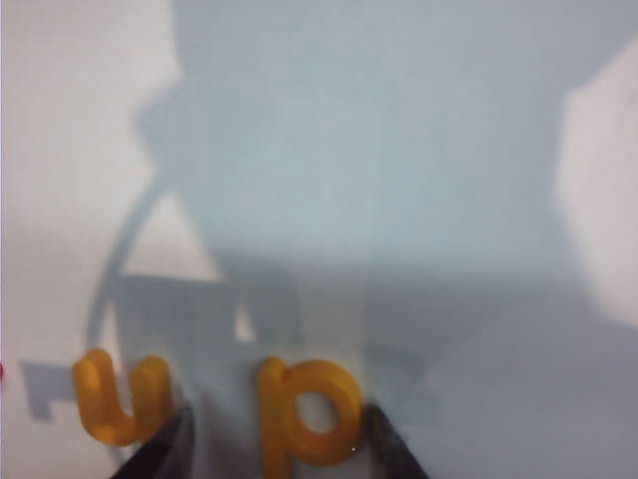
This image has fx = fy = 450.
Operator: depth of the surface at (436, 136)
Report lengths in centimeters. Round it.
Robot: 8 centimetres
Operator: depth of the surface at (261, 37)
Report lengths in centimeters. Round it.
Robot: 8 centimetres
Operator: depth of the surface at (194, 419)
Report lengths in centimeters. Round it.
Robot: 11 centimetres
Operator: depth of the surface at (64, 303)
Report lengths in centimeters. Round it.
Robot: 10 centimetres
